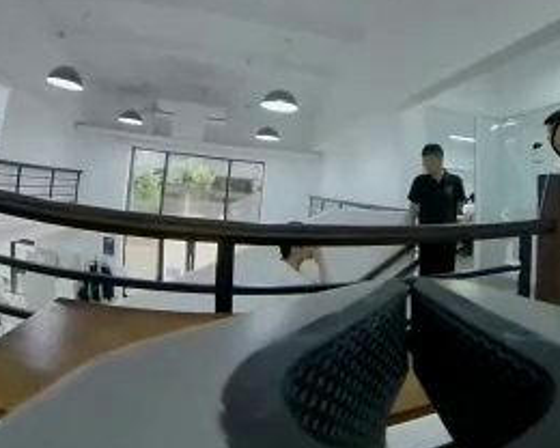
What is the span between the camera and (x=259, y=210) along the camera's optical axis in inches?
293.01

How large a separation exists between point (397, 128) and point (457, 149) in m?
1.097

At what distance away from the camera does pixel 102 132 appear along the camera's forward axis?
7275 mm

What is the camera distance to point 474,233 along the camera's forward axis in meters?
1.302

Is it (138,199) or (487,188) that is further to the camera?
(138,199)

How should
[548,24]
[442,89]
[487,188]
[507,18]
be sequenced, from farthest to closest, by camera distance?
[487,188] > [442,89] > [507,18] > [548,24]

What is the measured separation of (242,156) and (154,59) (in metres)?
2.659

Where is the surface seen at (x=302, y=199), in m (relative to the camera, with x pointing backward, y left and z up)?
(-7.209, -0.471, 0.521)

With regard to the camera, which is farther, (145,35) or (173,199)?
(173,199)

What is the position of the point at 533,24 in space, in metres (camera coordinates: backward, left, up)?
(-1.235, -1.416, 1.118)

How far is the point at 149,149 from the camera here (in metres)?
7.378

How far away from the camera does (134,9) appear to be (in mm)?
4457

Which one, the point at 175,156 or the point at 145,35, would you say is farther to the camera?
the point at 175,156

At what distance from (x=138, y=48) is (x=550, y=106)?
6718mm

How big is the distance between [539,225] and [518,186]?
3003mm

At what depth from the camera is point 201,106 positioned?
6.722 metres

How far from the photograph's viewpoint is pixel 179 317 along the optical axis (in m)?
1.109

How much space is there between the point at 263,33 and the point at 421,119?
2812 millimetres

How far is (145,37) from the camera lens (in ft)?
17.261

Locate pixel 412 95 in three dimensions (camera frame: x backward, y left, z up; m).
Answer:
(-2.865, -1.271, 1.253)

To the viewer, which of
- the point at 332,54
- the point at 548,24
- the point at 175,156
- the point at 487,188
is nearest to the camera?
the point at 548,24

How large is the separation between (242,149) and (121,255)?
157.82 inches

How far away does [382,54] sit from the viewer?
3551 millimetres
